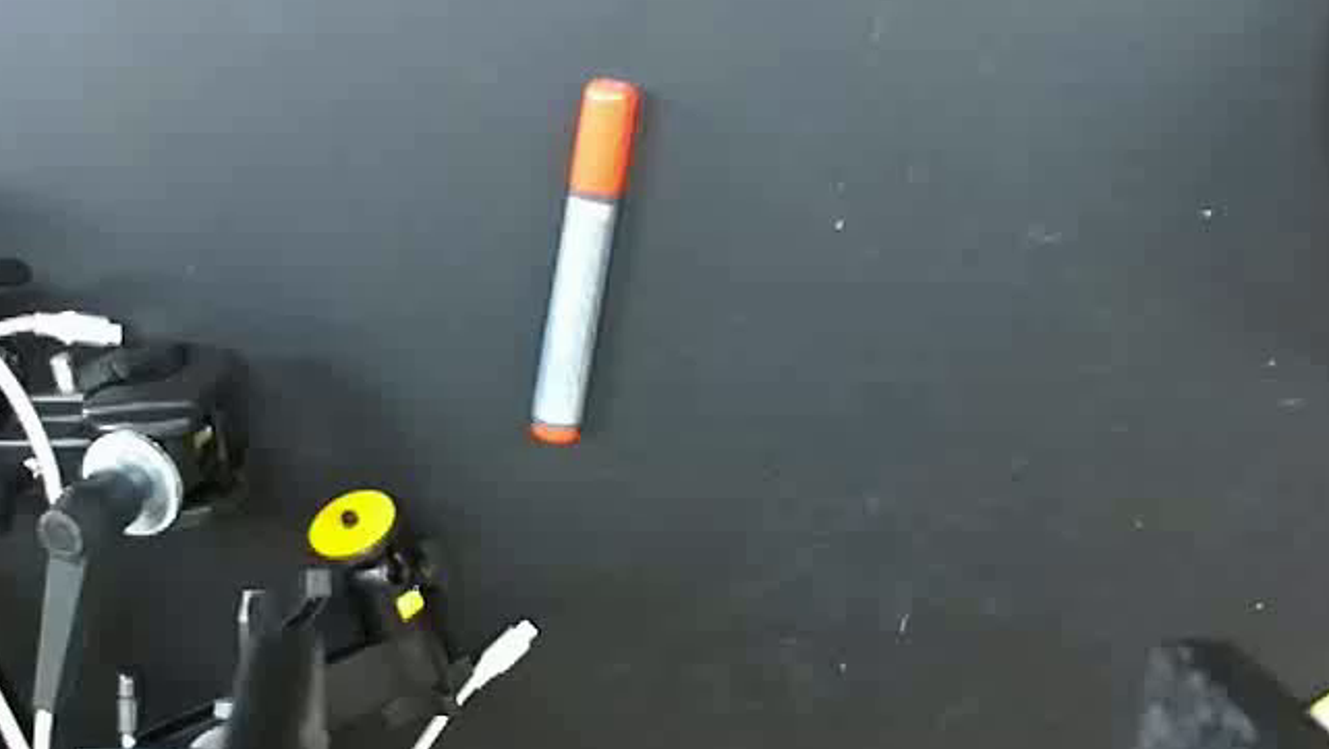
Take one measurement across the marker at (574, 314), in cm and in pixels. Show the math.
True size: about 13.4 cm
Edge pixels: (553, 442), (615, 80)
Size in the image = sqrt((615 - 553)^2 + (442 - 80)^2) = 367 px
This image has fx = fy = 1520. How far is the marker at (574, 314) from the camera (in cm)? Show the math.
Distance from the camera = focal length * true size / size in the image = 1520 * 13.4 / 367 = 55.5 cm
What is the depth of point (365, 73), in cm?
53.7
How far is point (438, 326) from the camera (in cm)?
57.1
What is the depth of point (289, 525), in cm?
61.3
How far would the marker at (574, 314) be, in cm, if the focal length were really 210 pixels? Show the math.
Distance from the camera = focal length * true size / size in the image = 210 * 13.4 / 367 = 7.7 cm
